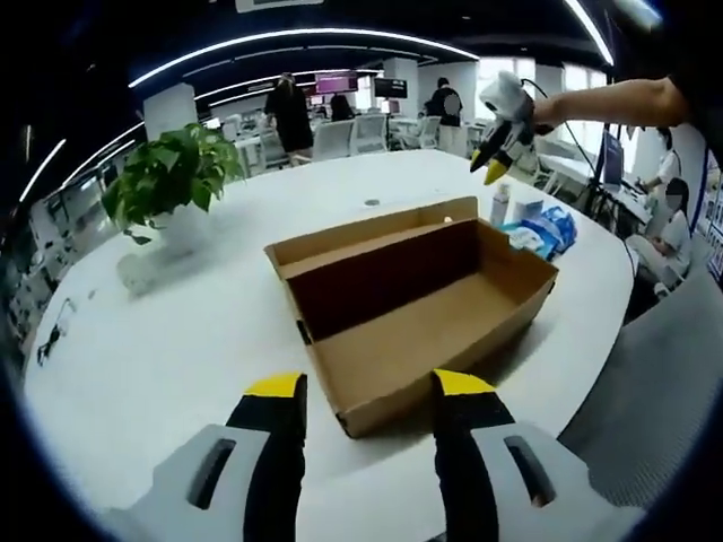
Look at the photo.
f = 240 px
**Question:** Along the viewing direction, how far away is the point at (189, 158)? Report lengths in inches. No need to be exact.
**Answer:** The point at (189, 158) has a depth from the camera of 13 inches.

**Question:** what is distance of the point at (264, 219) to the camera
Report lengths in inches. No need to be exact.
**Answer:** From the viewpoint of this photo, the point at (264, 219) is 22 inches away.

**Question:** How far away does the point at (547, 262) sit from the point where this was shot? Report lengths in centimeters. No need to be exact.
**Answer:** From the viewpoint of this photo, the point at (547, 262) is 24 centimeters away.

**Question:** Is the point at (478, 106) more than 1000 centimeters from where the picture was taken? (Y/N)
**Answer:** N

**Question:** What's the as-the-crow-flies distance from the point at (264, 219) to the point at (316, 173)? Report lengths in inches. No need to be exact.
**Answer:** distance from the point at (264, 219) to the point at (316, 173) is roughly 15 inches

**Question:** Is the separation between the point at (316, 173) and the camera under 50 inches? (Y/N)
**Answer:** Y

